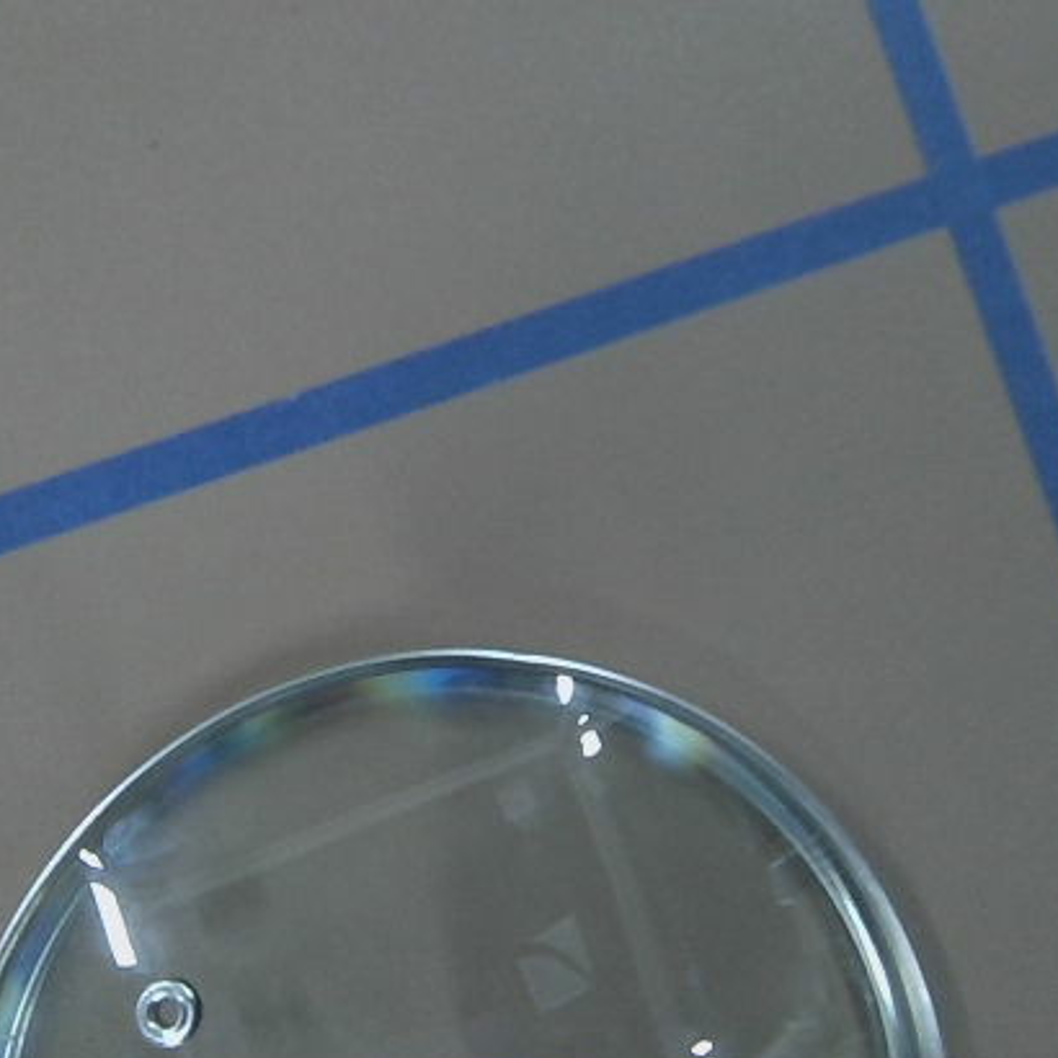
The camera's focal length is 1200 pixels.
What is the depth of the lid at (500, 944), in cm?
21.3
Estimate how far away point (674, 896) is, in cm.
22.0
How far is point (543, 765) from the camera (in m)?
0.219
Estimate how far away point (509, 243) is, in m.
0.220
